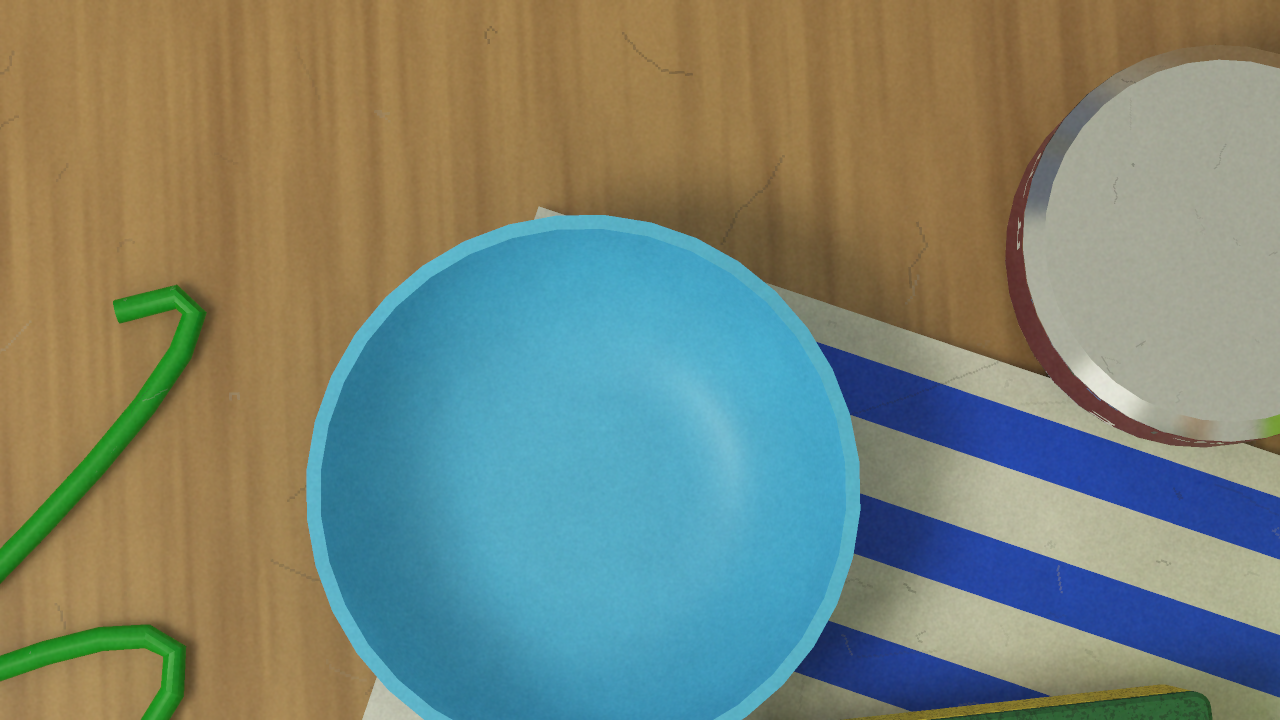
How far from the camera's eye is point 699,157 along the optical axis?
0.589m

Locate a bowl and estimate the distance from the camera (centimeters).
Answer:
(583, 480), 57.7 centimeters

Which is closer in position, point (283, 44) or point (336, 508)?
point (336, 508)

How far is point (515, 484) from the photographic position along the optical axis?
0.577 meters

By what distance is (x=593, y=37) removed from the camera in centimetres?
59.1

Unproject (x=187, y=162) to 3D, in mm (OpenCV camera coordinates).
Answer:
(-102, -45, 589)

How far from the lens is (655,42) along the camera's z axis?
0.591 meters

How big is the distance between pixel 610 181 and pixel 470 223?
3.3 cm

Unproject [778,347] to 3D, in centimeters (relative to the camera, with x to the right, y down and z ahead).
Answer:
(3.0, -0.3, 56.0)

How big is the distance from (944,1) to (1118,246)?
7.8 centimetres

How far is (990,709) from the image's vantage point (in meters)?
0.556

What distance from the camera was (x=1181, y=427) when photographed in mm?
549

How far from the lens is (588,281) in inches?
22.41

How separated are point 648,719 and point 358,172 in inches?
5.50

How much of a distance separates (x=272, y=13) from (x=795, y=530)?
16.7 centimetres

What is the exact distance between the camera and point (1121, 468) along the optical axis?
581mm

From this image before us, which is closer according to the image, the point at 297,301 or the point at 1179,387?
the point at 1179,387
